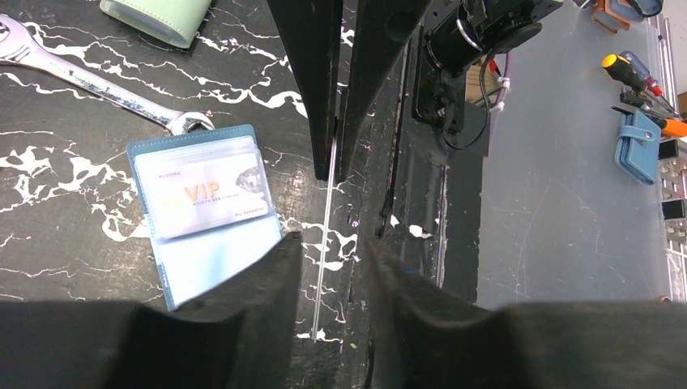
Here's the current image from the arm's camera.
the white credit card at <203, 194> horizontal side vs hand = left
the card holder at <203, 255> left or right of hand = left
fingertip advance needed to reach the white credit card at <203, 194> = 4.0 in
the chrome open-ended wrench left-right relation to gripper = left
approach-axis distance from the jaw tips to the chrome open-ended wrench = 6.8 in
